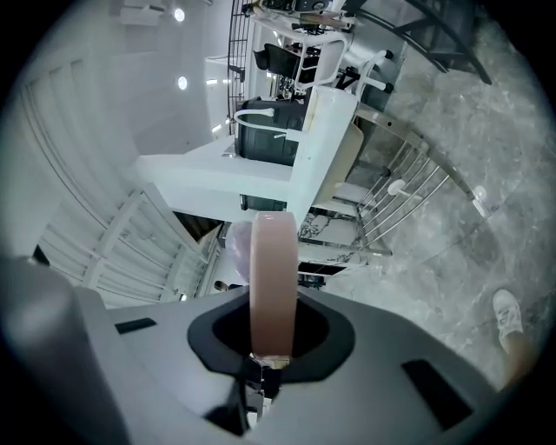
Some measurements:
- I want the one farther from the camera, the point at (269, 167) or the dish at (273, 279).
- the point at (269, 167)
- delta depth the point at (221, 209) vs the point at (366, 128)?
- 115.5 cm
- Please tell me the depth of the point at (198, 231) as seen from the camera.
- 310.3 cm
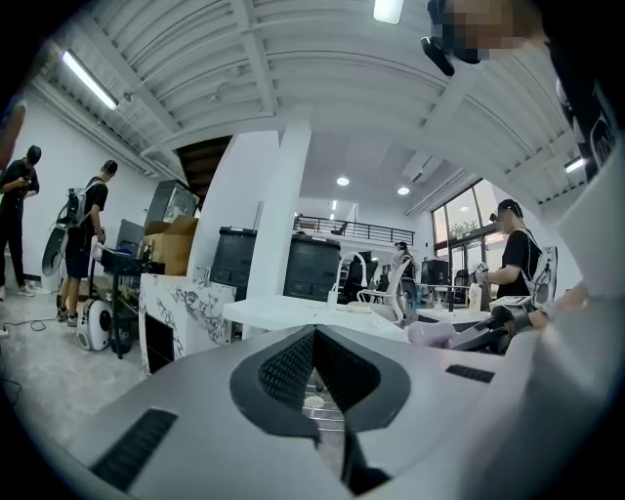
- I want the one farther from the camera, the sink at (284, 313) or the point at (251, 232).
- the point at (251, 232)
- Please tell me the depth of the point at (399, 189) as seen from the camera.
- 582.8 cm
